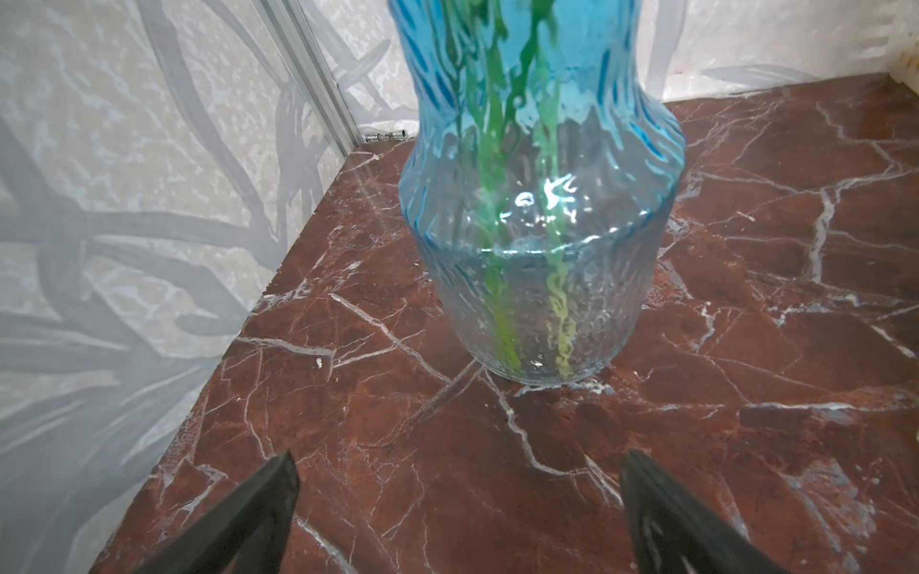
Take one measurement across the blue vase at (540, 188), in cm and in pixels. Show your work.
Actual size ≈ 10.8 cm
Opposite edges: (399, 196), (680, 181)
Size in the image = √((680 - 399)² + (196 - 181)²) = 281 px
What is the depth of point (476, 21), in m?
0.085
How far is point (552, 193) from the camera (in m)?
0.109
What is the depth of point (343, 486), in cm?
18.9
